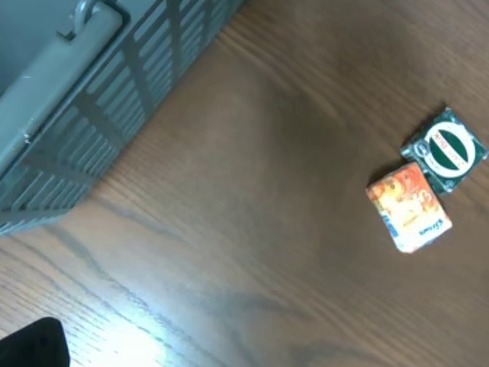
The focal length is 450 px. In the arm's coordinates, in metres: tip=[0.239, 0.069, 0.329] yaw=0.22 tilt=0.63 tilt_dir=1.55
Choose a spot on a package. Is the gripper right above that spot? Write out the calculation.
Package: pixel (403, 198)
Spot straight below the gripper: (218, 273)
Offset right in the picture ≈ 0.171 m
Offset up in the picture ≈ 0.071 m
Picture right, in the arm's axes = (cos(yaw), sin(yaw)) = (cos(0.22), sin(0.22)) = (0.976, 0.218)
Picture up, in the arm's axes = (-sin(yaw), cos(yaw)) = (-0.218, 0.976)
Move = offset right × picture right + offset up × picture up = 0.171 × (0.976, 0.218) + 0.071 × (-0.218, 0.976) = (0.151, 0.107) m
New position = tip + move = (0.239, 0.069) + (0.151, 0.107) = (0.390, 0.176) m
Length of the move = √(0.151² + 0.107²) = 0.185 m
Lined up (within 0.02 m)? 0.185 ≥ 0.02, so no
